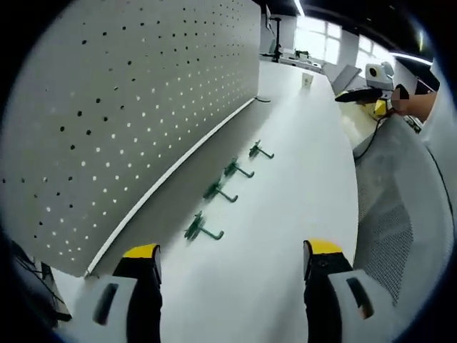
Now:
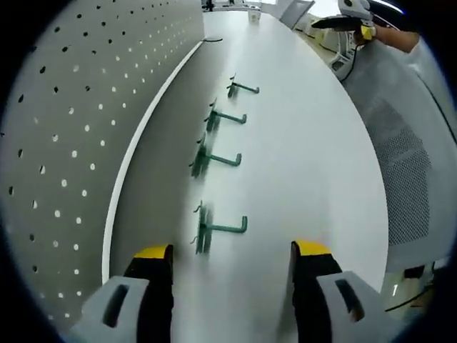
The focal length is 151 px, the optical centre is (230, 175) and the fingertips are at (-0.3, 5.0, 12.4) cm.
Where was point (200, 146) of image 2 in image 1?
[216, 182]
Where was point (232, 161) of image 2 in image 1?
[230, 198]
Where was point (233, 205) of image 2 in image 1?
[219, 223]
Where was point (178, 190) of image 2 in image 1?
[191, 202]
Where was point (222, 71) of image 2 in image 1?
[255, 133]
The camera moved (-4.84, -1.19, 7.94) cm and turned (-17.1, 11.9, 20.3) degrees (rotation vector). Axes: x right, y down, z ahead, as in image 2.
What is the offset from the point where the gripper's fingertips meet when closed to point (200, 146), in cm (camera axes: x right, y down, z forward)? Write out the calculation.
Same point in image 1: (216, 182)
Lens distortion: small
Without the rotation = (216, 182) rotated by (17.1, -11.9, -20.3) degrees = (178, 147)
Shift in x = 178 - 200 = -22 px
Pixels from centre = 178 - 230 = -52 px
Depth = (focal length * move right - pixels from centre * move ahead) / shift = (151 * (-4.84) - (-52) * 7.94) / (-22) = (-730.84 - (-412.88)) / (-22) = -317.96 / (-22) = 14.5 cm
Right of the camera = (x - centre x) * depth / focal length = (200 - 230) * 14.5 / 151 = -2.9 cm
Down from the camera = (y - centre y) * depth / focal length = (146 - 175) * 14.5 / 151 = -2.8 cm
From the fingertips = (right, down, depth) - fingertips = (-2.9, -2.8, 14.5) - (-0.3, 5.0, 12.4) = (-2.6, -7.8, 2.1) cm
Between the fingers? no
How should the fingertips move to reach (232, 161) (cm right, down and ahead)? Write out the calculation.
Same point in image 1: (230, 198)
Lens distortion: small
Without the rotation = (230, 198) rotated by (17.1, -11.9, -20.3) degrees = (199, 158)
Shift in x = 199 - 232 = -33 px
Pixels from centre = 199 - 230 = -31 px
Depth = (focal length * move right - pixels from centre * move ahead) / shift = (151 * (-4.84) - (-31) * 7.94) / (-33) = (-730.84 - (-246.14)) / (-33) = -484.7 / (-33) = 14.7 cm
Right of the camera = (x - centre x) * depth / focal length = (232 - 230) * 14.7 / 151 = 0.2 cm
Down from the camera = (y - centre y) * depth / focal length = (161 - 175) * 14.7 / 151 = -1.4 cm
From the fingertips = (right, down, depth) - fingertips = (0.2, -1.4, 14.7) - (-0.3, 5.0, 12.4) = (0.5, -6.4, 2.3) cm
Between the fingers? no
